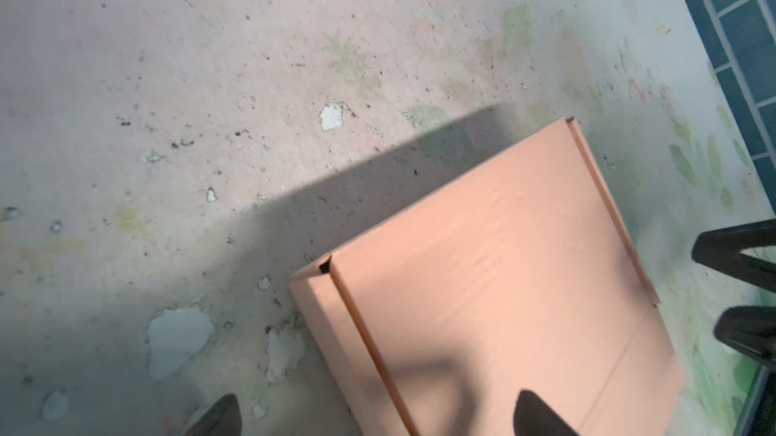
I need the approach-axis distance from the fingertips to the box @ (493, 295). Around 3.2 cm.
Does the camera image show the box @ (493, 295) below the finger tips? No.
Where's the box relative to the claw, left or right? Right.
